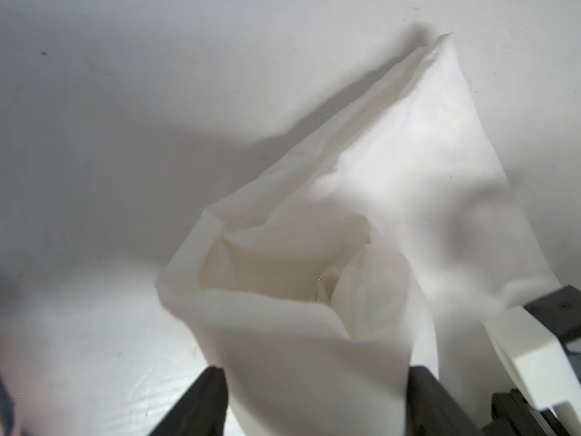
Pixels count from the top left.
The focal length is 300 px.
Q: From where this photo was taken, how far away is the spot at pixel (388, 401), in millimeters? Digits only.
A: 76
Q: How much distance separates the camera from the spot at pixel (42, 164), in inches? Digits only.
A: 5.3
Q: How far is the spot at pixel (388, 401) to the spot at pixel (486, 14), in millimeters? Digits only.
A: 254
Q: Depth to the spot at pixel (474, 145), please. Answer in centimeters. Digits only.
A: 20.1
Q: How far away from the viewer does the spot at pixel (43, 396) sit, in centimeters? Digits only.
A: 14.1
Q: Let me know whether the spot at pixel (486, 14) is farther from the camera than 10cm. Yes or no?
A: Yes.
